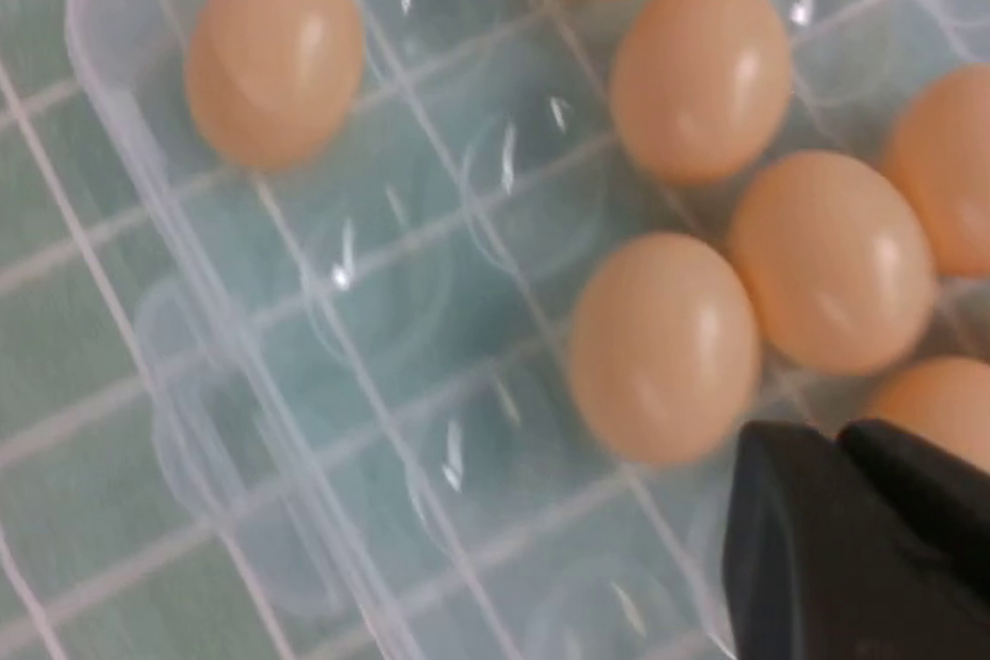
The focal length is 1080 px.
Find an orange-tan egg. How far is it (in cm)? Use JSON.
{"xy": [273, 65], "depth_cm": 26.4}
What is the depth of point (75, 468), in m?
0.280
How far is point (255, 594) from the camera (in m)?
0.274
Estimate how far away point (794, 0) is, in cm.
30.9
